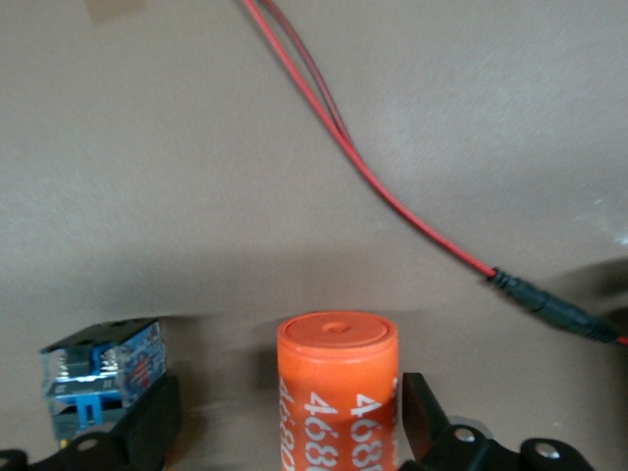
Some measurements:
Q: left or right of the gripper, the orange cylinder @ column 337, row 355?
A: right
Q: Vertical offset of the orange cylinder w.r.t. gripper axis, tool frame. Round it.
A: up: 3 cm
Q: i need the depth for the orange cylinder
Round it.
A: ~12 cm
